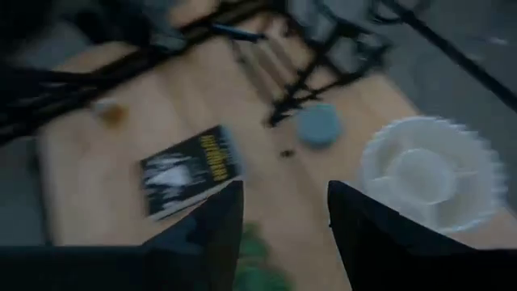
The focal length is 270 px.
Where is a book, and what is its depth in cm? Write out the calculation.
Position in the image: (187, 172)
Edge pixels: (145, 192), (236, 150)
Size in pixels = √((236 - 145)² + (192 - 150)²) = 100 px
Physical size ≈ 21.3 cm
Depth = focal length · physical size / size in pixels = 270 · 21.3 / 100 = 57.5 cm
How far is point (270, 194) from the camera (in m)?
0.55
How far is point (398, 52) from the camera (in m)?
1.48
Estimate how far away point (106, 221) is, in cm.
57.9
